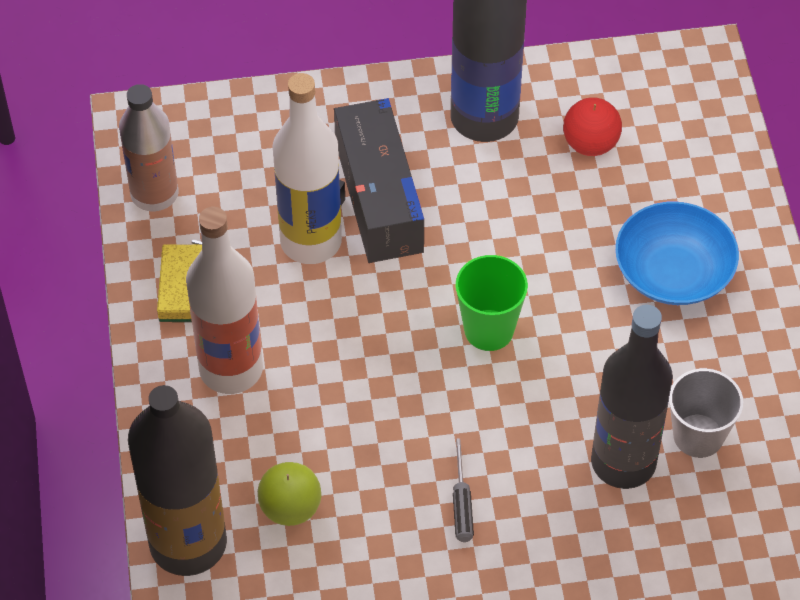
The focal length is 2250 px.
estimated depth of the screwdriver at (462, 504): 2.54m
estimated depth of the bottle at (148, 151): 2.69m
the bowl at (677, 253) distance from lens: 2.75m
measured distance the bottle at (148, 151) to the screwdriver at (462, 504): 0.57m
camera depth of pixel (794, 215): 3.77m
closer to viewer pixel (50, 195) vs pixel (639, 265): pixel (639, 265)
